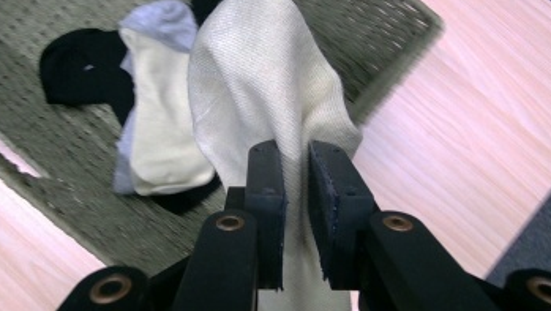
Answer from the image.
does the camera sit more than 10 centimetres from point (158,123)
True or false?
true
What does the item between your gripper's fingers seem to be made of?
It seems to be made of soft, knitted fabric.
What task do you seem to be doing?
Picking up or sorting socks
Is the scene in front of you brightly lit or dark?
Brightly lit
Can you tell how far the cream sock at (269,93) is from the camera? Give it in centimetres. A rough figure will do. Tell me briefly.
About 10 centimetres from the camera.
